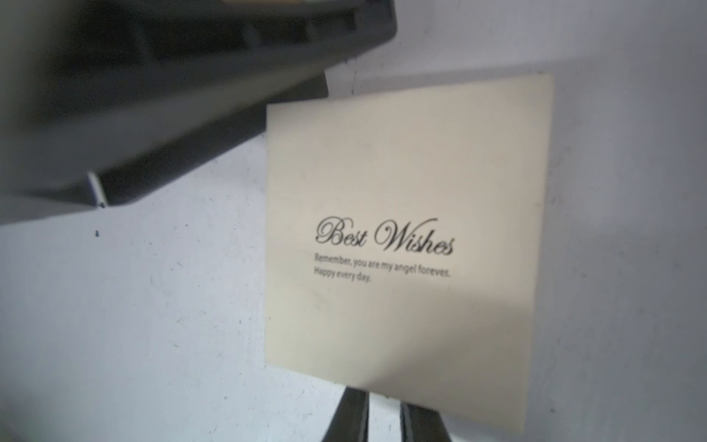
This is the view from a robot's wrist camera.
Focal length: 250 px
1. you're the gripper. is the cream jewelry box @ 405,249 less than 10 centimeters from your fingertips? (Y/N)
Y
